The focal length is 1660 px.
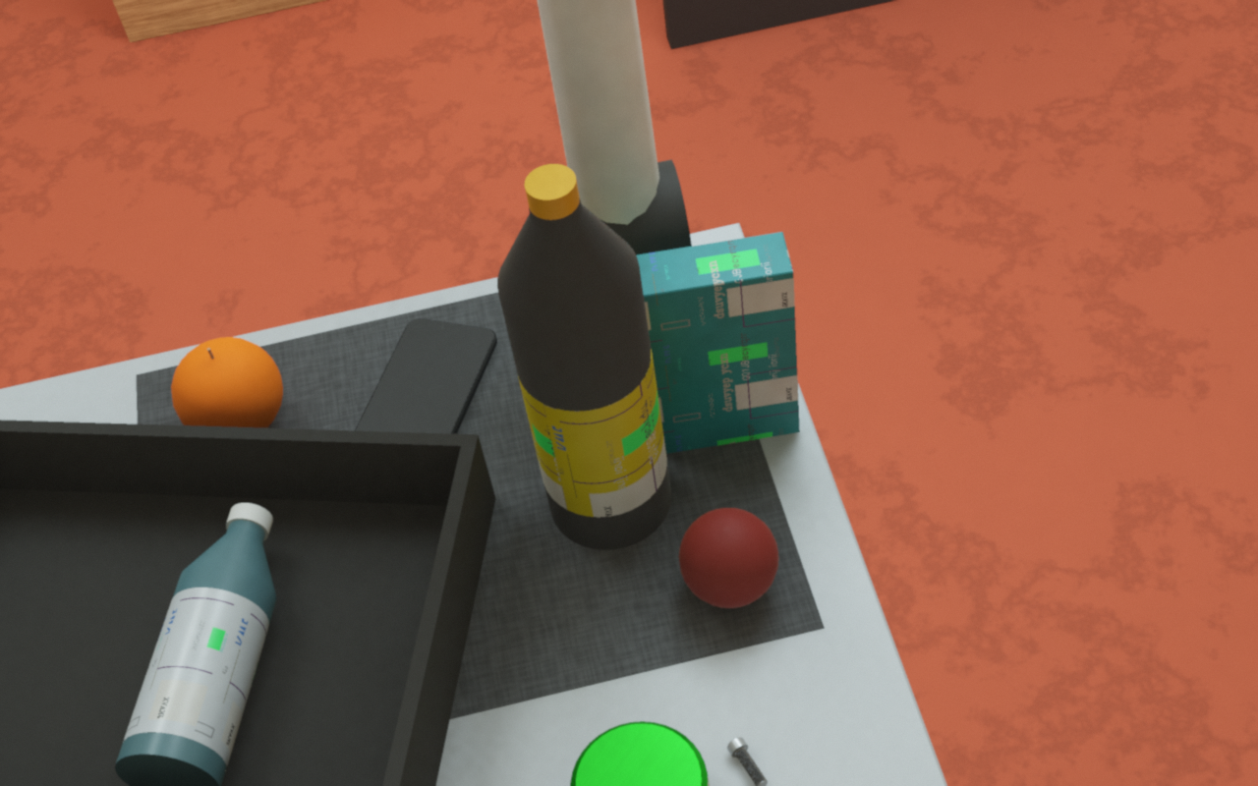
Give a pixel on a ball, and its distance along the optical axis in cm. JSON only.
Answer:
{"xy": [728, 557], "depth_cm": 107.6}

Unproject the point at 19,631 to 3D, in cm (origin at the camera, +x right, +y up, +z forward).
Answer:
(-43.0, -16.8, 116.8)

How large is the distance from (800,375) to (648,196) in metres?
1.05

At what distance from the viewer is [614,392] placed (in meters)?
1.04

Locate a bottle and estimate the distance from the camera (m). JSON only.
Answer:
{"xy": [203, 661], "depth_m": 1.060}

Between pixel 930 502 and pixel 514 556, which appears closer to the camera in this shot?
pixel 514 556

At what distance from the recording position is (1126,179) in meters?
2.33

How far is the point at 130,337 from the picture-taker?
2.34 metres

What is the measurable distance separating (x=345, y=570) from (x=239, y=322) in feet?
4.05

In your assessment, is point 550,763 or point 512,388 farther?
point 512,388

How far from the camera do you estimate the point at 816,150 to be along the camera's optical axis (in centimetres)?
243.8

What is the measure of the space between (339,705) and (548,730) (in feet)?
0.47

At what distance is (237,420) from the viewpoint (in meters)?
1.22

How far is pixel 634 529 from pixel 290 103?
1.67 meters

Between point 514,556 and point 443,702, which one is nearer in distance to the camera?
point 443,702

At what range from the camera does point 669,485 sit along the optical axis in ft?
3.86

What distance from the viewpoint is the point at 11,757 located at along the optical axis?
3.618ft

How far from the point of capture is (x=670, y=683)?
109.2 cm

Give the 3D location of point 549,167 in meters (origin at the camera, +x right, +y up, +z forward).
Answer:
(-0.046, 0.131, 0.962)
